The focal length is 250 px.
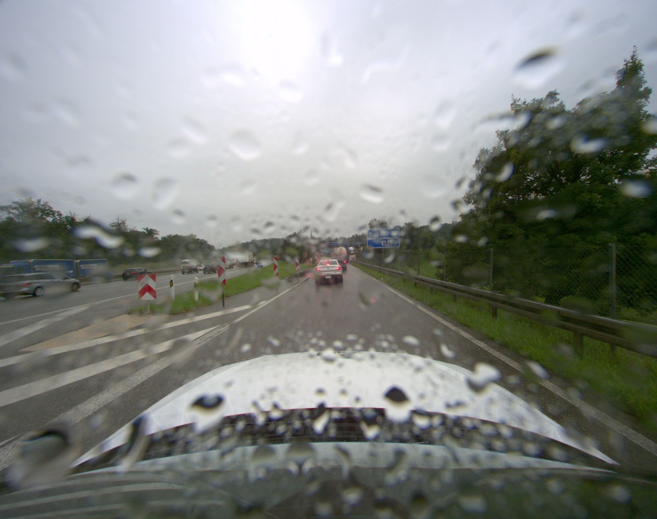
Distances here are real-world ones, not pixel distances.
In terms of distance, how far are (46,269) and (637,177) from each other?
64641 millimetres

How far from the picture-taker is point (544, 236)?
7644 millimetres

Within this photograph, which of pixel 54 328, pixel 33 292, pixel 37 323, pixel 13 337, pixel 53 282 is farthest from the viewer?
pixel 53 282

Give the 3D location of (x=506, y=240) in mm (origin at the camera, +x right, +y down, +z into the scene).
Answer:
(5687, -561, 8083)

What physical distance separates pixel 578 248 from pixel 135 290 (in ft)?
39.7

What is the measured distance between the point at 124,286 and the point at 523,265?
11404 millimetres

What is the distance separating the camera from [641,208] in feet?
21.7

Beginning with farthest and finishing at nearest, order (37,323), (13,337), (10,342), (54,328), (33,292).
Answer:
(33,292) > (37,323) > (54,328) > (13,337) > (10,342)

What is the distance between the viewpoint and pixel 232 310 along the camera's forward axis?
25.8ft

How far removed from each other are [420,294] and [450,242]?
2873 mm

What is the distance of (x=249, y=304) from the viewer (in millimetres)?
8650

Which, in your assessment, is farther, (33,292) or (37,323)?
(33,292)

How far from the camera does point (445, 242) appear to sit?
10.1 meters

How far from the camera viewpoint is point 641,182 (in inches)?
259

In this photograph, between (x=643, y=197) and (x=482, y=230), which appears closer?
(x=643, y=197)

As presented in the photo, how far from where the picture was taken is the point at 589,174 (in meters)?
6.49

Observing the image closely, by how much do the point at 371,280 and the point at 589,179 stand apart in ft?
36.0

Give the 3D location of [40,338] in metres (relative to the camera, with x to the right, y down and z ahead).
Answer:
(-6.06, 1.64, 5.10)

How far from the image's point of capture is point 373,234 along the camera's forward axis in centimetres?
3399

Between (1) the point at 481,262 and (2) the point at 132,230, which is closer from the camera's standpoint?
(2) the point at 132,230

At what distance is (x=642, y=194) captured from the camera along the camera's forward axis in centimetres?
617

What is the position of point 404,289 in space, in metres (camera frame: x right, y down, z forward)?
(3.27, 1.40, 11.22)

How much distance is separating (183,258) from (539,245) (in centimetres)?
1086
